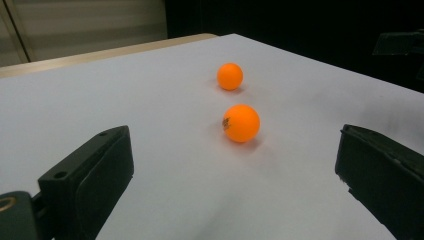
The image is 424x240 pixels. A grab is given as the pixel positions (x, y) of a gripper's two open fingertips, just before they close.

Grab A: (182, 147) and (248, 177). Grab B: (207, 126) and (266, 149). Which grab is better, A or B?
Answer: B

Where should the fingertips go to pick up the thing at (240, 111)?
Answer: [[221, 114], [255, 160]]

